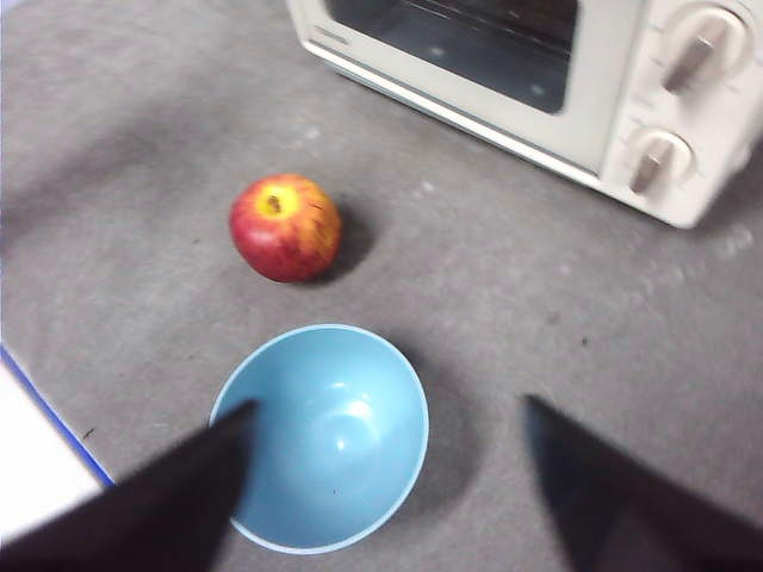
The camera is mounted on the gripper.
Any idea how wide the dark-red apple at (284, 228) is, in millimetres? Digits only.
78
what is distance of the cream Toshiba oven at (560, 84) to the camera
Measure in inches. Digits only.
13.1
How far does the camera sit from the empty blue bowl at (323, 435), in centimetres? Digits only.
33.3
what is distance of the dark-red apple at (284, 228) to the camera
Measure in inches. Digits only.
13.7
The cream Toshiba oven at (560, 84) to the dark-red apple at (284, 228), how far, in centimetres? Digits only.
19.5
